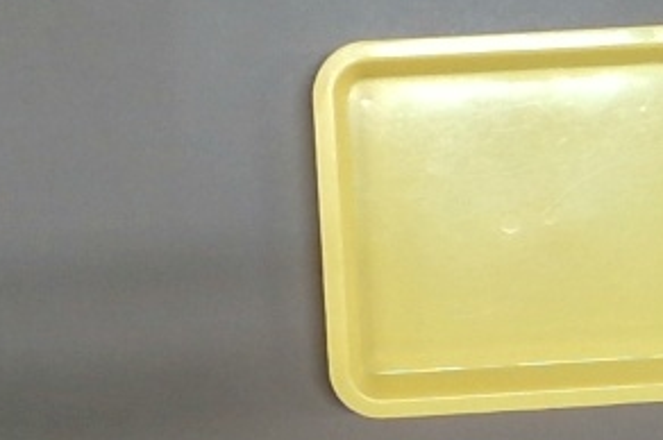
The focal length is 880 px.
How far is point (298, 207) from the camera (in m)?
0.63
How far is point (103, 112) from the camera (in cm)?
62.2
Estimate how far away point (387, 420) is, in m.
0.65
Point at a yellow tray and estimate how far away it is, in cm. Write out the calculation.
Location: (561, 207)
Endpoints: (551, 32), (572, 405)
Size in the image = √((572 - 551)² + (405 - 32)²) = 374 px
True size ≈ 26.3 cm
Depth = focal length × true size / size in the image = 880 × 26.3 / 374 = 61.9 cm
